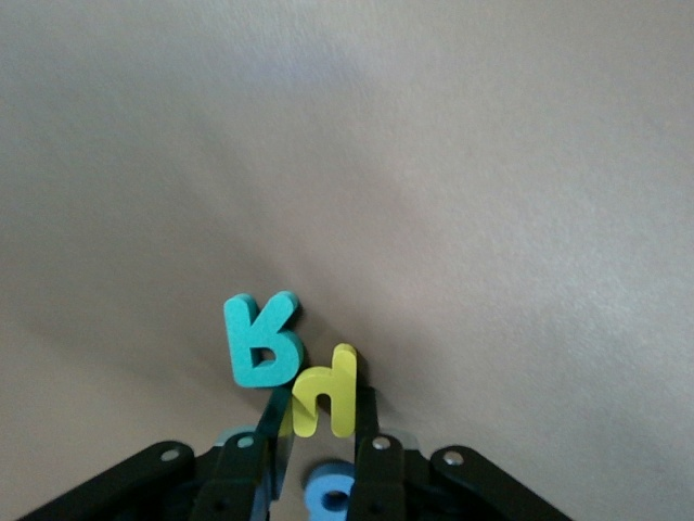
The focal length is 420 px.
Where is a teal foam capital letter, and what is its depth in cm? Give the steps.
Location: (254, 331)
Endpoints: (229, 343), (297, 336)
Apparent size = sqrt((297 - 229)**2 + (343 - 336)**2) = 68 px
Real size ~ 2.4 cm
Distance from the camera = focal length * real size / apparent size = 420 * 2.4 / 68 = 14.8 cm
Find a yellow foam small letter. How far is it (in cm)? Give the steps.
Location: (336, 380)
Endpoints: (293, 390), (355, 390)
Apparent size = 355 - 293 = 62 px
Real size ~ 2.2 cm
Distance from the camera = focal length * real size / apparent size = 420 * 2.2 / 62 = 14.9 cm
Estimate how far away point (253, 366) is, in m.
0.147
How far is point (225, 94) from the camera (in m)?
0.142
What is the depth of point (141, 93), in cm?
14.4
